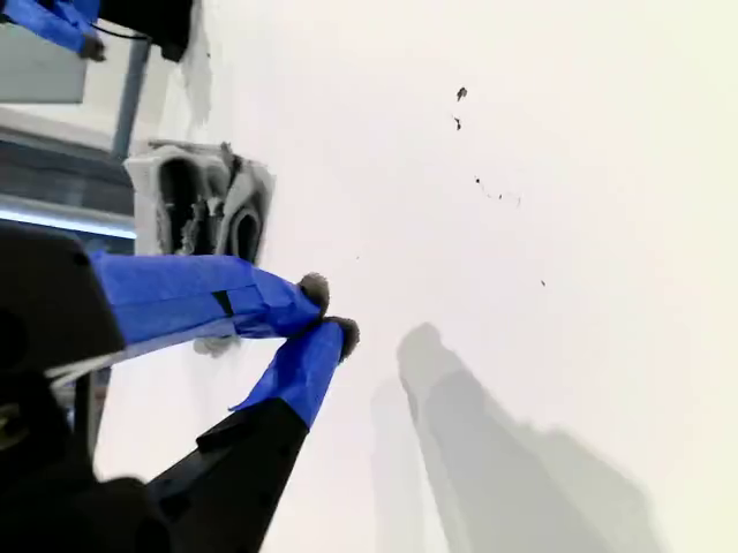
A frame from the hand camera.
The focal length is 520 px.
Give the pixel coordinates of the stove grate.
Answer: I can't tell, because I don't see any stove grate.
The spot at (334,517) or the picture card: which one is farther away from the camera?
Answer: I can't tell, because I don't see any picture card.
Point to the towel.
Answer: (197,207)
